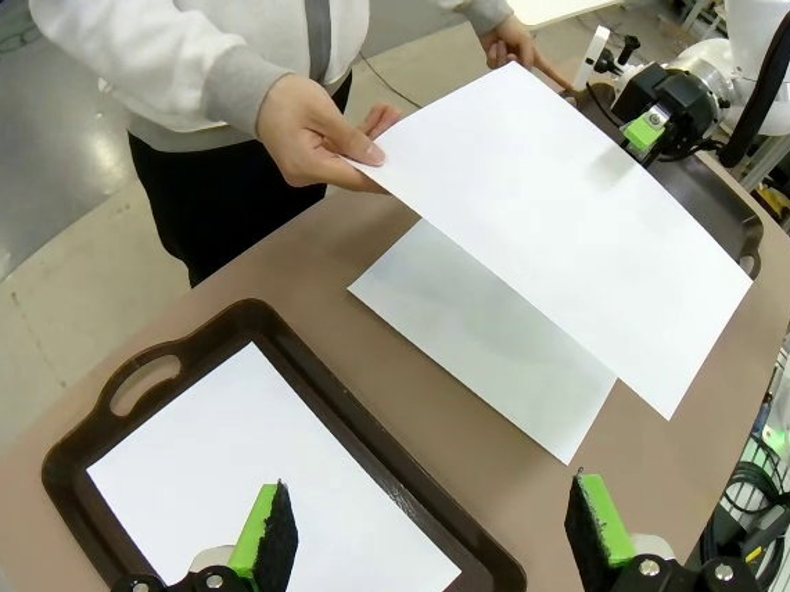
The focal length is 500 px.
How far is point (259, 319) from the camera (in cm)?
47.9
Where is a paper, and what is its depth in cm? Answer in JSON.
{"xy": [499, 162], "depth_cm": 39.2}
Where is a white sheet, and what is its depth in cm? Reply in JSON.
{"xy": [426, 287], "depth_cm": 54.8}
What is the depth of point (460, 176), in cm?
38.0
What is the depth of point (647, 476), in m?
0.509
